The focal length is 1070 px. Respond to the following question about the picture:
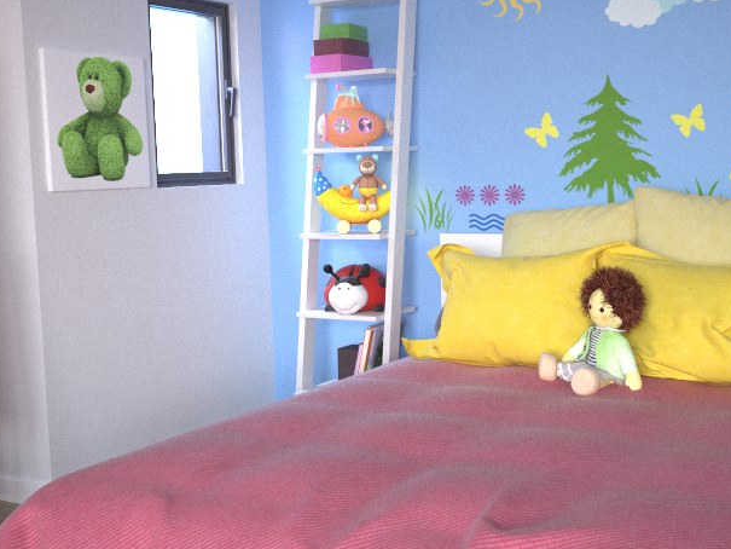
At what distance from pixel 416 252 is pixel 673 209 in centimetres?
109

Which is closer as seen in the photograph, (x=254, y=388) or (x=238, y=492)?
(x=238, y=492)

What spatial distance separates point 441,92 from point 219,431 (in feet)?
6.02

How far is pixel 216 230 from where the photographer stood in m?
4.06

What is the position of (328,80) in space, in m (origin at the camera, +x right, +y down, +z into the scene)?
(-0.14, -0.72, 3.98)

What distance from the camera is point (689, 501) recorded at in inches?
73.1

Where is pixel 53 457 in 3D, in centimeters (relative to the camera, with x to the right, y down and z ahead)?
(-99, 58, 339)

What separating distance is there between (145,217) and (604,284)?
1702 millimetres

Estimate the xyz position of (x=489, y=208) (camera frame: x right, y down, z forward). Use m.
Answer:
(0.44, -0.23, 3.83)

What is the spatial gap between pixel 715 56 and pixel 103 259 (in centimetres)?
208

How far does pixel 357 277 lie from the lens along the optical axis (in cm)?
377

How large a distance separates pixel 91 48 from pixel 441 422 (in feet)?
6.06

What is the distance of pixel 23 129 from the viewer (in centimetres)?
329

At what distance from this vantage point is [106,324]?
11.7 feet

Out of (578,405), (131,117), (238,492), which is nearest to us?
(238,492)

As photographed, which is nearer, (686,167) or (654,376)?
(654,376)

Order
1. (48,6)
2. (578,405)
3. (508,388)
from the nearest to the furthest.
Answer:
1. (578,405)
2. (508,388)
3. (48,6)

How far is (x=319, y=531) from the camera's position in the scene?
1.85 meters

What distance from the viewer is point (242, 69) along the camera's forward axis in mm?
4168

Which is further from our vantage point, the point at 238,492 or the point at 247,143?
the point at 247,143

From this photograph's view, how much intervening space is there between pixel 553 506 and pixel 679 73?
1.99m

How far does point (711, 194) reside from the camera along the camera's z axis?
342 centimetres

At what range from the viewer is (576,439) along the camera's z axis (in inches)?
88.4
